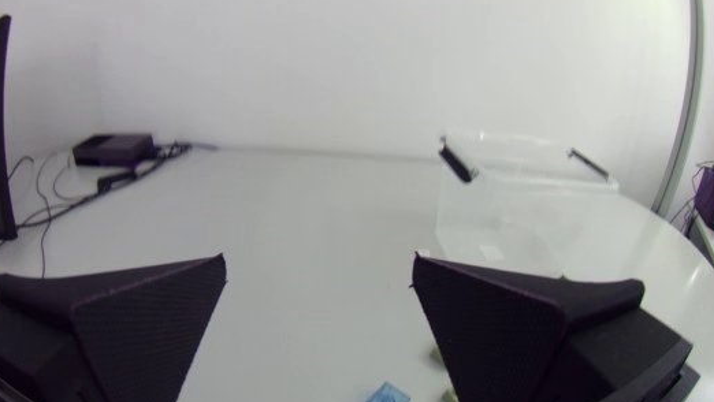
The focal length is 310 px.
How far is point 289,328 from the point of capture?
0.338 metres

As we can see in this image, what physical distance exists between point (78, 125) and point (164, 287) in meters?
1.110

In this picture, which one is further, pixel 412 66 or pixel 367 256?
pixel 412 66

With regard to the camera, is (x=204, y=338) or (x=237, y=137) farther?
(x=237, y=137)

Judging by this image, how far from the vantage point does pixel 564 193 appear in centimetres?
33.6

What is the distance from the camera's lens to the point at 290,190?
24.50 inches

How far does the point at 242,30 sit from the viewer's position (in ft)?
2.058

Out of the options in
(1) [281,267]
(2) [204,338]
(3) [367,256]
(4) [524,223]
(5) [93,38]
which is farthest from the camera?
(5) [93,38]

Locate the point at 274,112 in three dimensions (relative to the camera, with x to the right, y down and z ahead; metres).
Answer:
(-0.207, -0.223, 0.741)

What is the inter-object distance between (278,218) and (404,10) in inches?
21.53

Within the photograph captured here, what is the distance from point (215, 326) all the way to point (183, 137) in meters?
0.631

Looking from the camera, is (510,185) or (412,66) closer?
(510,185)

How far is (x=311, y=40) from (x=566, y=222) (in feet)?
2.113

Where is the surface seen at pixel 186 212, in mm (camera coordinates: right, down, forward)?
(-313, 25, 512)

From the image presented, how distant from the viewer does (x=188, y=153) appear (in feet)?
2.419

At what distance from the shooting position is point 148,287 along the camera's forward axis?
0.185ft

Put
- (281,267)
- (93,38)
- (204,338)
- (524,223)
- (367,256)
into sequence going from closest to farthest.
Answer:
(204,338), (524,223), (281,267), (367,256), (93,38)

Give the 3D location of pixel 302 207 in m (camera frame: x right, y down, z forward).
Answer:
(-0.100, 0.012, 0.571)

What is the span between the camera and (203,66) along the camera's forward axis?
0.663 m

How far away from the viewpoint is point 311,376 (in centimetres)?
28.6

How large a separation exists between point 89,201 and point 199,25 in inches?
19.76

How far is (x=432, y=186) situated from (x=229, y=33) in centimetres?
61.2

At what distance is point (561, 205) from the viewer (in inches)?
14.25
